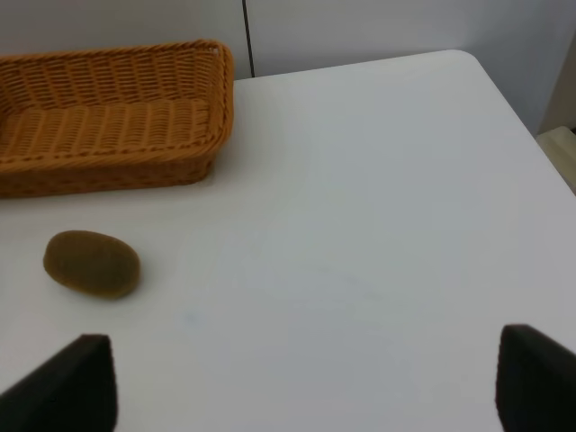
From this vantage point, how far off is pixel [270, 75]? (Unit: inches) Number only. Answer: 27.9
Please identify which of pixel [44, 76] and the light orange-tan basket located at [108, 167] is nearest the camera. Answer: light orange-tan basket located at [108, 167]
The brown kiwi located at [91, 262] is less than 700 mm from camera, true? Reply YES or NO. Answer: YES.
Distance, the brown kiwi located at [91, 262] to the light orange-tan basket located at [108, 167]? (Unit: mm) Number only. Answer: 109
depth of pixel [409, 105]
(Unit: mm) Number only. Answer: 618
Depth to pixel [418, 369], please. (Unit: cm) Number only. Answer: 39.3
